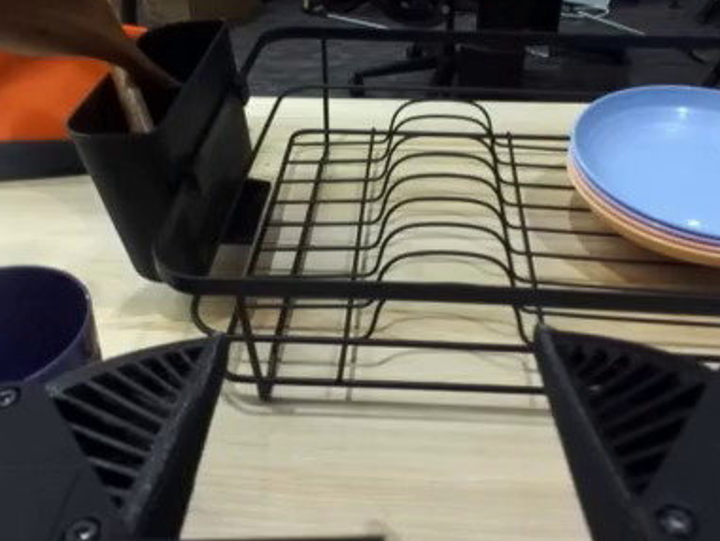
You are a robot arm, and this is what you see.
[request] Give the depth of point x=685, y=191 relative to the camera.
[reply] approximately 46.1cm
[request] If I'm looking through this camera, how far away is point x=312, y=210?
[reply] approximately 49.8cm
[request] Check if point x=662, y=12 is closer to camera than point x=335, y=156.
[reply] no
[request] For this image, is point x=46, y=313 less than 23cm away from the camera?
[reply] no
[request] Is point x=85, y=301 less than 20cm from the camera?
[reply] no
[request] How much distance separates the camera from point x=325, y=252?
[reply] approximately 46.2cm
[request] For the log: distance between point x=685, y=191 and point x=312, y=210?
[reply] approximately 25.5cm
